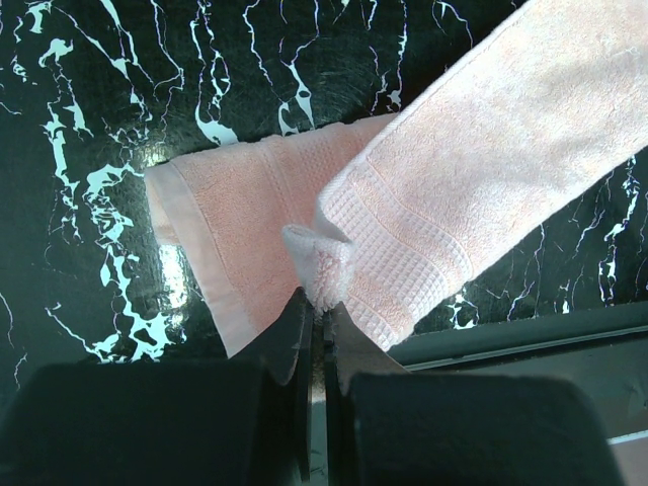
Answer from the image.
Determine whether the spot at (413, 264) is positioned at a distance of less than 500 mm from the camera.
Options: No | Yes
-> Yes
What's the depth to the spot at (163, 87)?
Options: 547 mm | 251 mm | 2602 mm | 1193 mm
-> 251 mm
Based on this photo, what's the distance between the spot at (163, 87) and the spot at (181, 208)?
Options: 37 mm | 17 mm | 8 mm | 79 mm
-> 79 mm
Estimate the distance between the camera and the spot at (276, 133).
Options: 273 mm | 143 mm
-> 273 mm
